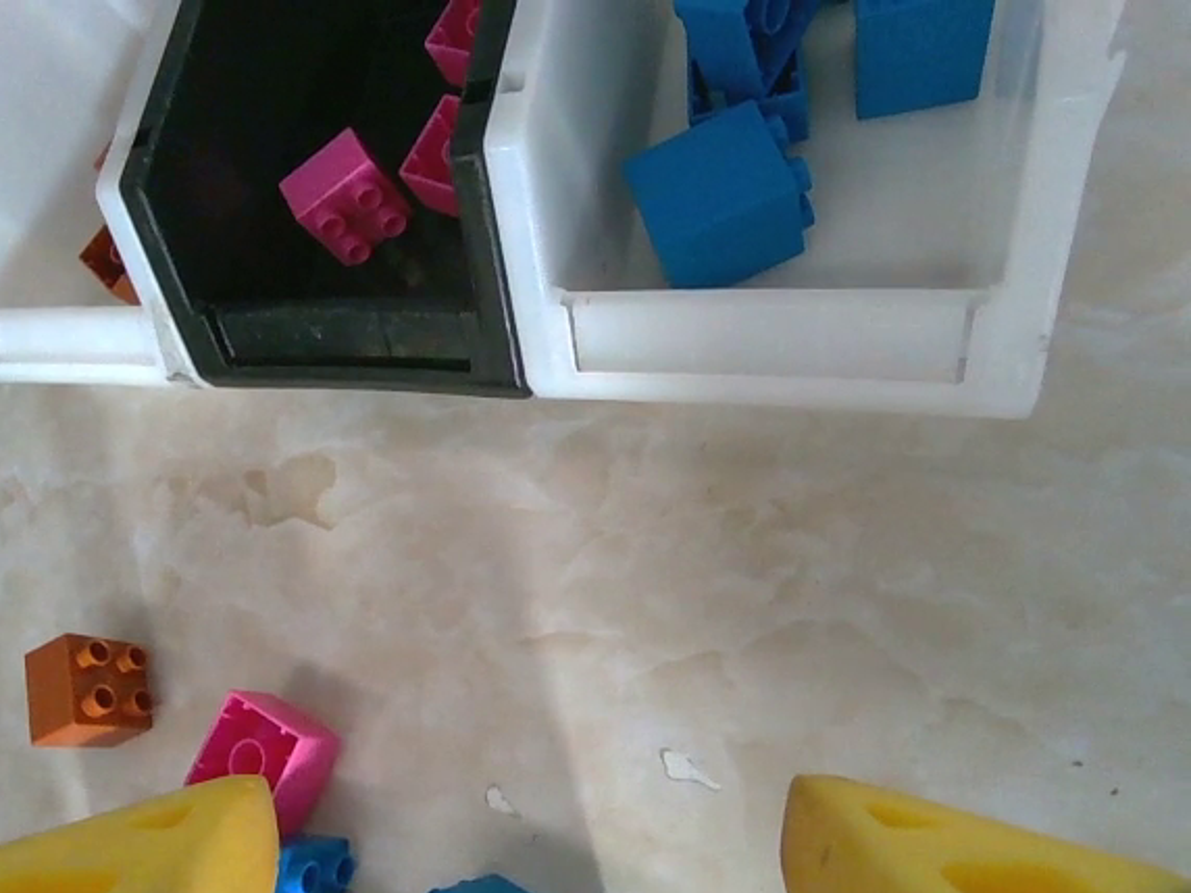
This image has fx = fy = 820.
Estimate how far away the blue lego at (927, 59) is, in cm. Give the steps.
True size ≈ 3.2 cm
Edge pixels: (856, 59), (983, 59)
Size in pixels = 983 - 856 = 127 px
Distance from the camera = focal length · true size / size in pixels = 820 · 3.2 / 127 = 20.7 cm
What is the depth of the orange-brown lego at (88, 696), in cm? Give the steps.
True size ≈ 3.6 cm
Edge pixels: (88, 638), (88, 746)
Size in pixels = 746 - 638 = 108 px
Distance from the camera = focal length · true size / size in pixels = 820 · 3.6 / 108 = 27.3 cm
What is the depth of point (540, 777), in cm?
22.4
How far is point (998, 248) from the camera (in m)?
0.170
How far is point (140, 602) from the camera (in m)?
0.298
